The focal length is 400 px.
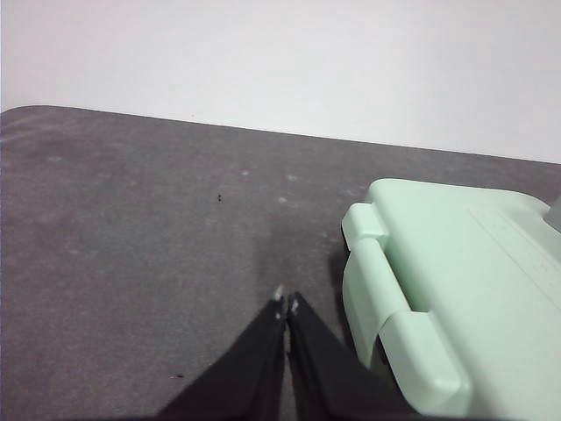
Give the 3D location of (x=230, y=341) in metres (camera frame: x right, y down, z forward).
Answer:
(-0.040, 0.092, 0.282)

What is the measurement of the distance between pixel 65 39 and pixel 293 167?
404 mm

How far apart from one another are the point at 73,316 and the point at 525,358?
0.278 meters

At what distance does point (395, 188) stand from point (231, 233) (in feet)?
0.546

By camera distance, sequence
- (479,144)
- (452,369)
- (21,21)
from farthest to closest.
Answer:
(479,144), (21,21), (452,369)

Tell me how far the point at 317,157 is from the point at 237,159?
0.435 feet

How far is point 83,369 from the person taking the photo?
0.246 meters

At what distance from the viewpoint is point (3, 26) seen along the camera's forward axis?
1.957ft

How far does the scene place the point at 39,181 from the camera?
438 millimetres

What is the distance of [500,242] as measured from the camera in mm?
278

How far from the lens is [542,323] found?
207 millimetres

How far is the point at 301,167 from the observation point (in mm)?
588

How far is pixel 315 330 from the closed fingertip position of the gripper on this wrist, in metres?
0.040

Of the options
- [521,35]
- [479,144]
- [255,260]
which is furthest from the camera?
[479,144]

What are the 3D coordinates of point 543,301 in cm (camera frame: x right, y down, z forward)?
(14.4, 5.0, 22.4)

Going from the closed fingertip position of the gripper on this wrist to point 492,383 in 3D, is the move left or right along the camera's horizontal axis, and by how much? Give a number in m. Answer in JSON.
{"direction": "right", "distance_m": 0.088}

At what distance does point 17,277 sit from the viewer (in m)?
0.307

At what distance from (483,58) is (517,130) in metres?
0.164

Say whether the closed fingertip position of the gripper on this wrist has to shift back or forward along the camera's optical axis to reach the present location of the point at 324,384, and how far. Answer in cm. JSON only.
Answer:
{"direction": "back", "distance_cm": 6.0}

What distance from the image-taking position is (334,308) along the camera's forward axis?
0.327 m

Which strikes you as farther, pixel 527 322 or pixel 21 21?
pixel 21 21

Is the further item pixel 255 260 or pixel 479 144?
pixel 479 144

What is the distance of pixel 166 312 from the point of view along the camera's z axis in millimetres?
296

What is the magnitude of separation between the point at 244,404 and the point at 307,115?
669 millimetres

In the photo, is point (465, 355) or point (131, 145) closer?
point (465, 355)

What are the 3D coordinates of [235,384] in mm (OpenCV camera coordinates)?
(-9, 32, 73)

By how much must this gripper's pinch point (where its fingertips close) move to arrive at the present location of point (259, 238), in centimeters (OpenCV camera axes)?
(-2.8, 0.1, 27.1)
